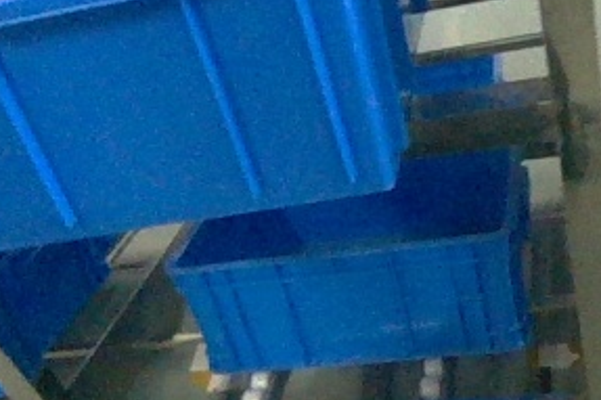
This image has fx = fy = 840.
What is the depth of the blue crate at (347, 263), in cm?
101.8
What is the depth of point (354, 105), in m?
0.517
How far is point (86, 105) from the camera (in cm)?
52.3
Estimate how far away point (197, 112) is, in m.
0.522
